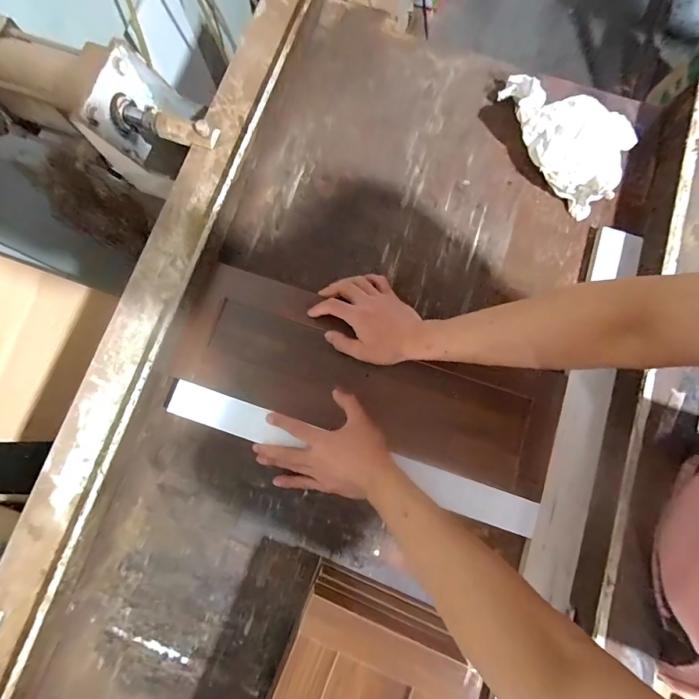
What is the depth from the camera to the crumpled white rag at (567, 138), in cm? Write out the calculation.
Opposite edges: (515, 74), (610, 200)
True size parallel to the image plane ~ 23.7 cm
Size in pixels = sqrt((610 - 515)**2 + (200 - 74)**2) = 158 px
Focal length ~ 370 px
Distance from the camera = focal length * true size / size in pixels = 370 * 23.7 / 158 = 55.5 cm
